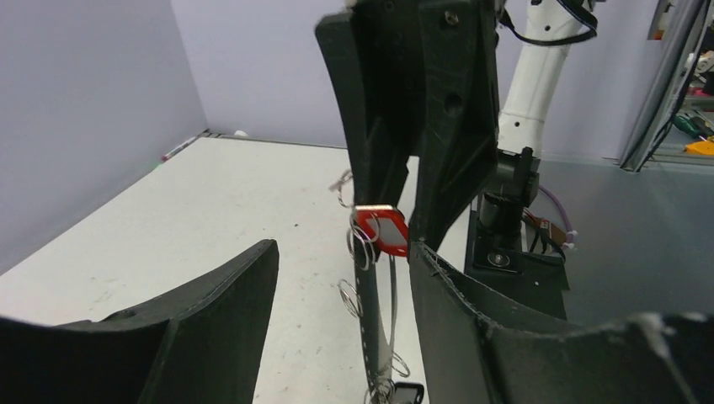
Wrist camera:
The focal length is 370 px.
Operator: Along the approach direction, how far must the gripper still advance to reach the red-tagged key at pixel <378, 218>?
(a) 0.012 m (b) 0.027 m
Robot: b
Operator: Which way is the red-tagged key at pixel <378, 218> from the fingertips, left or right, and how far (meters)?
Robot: 0.016 m right
